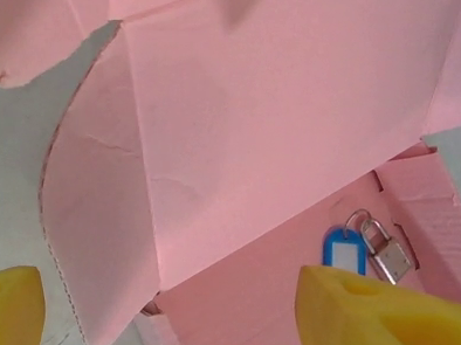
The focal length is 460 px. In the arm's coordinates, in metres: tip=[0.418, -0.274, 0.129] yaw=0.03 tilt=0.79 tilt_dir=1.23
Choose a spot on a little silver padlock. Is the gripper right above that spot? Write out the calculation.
Little silver padlock: pixel (390, 259)
Where the gripper would land: (118, 278)
Offset right in the image ~ 0.156 m
Offset up in the image ~ 0.001 m
Image right, in the arm's axes = (cos(yaw), sin(yaw)) = (cos(0.03), sin(0.03)) = (1.000, 0.030)
Image up, in the arm's axes = (-sin(yaw), cos(yaw)) = (-0.030, 1.000)
Move = offset right * image right + offset up * image up = 0.156 * (1.000, 0.030) + 0.001 * (-0.030, 1.000) = (0.156, 0.006) m
Target = tip + move = (0.418, -0.274) + (0.156, 0.006) = (0.574, -0.268) m
Length of the move = sqrt(0.156**2 + 0.006**2) = 0.156 m
Lined up (within 0.02 m)? 0.156 >= 0.02, so no
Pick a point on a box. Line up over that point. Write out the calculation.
Box: pixel (266, 105)
Where the gripper would land: (118, 278)
Offset right in the image ~ 0.037 m
Offset up in the image ~ 0.049 m
Image right, in the arm's axes = (cos(yaw), sin(yaw)) = (cos(0.03), sin(0.03)) = (1.000, 0.030)
Image up, in the arm's axes = (-sin(yaw), cos(yaw)) = (-0.030, 1.000)
Move = offset right * image right + offset up * image up = 0.037 * (1.000, 0.030) + 0.049 * (-0.030, 1.000) = (0.036, 0.050) m
Target = tip + move = (0.418, -0.274) + (0.036, 0.050) = (0.454, -0.224) m
Length of the move = sqrt(0.036**2 + 0.050**2) = 0.062 m
Already lined up (within 0.02 m)? 0.062 >= 0.02, so no
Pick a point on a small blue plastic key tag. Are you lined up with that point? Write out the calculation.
Small blue plastic key tag: pixel (342, 248)
Where the gripper would land: (118, 278)
Offset right in the image ~ 0.128 m
Offset up in the image ~ 0.006 m
Image right, in the arm's axes = (cos(yaw), sin(yaw)) = (cos(0.03), sin(0.03)) = (1.000, 0.030)
Image up, in the arm's axes = (-sin(yaw), cos(yaw)) = (-0.030, 1.000)
Move = offset right * image right + offset up * image up = 0.128 * (1.000, 0.030) + 0.006 * (-0.030, 1.000) = (0.128, 0.010) m
Target = tip + move = (0.418, -0.274) + (0.128, 0.010) = (0.546, -0.264) m
Length of the move = sqrt(0.128**2 + 0.010**2) = 0.128 m
Lined up (within 0.02 m)? 0.128 >= 0.02, so no
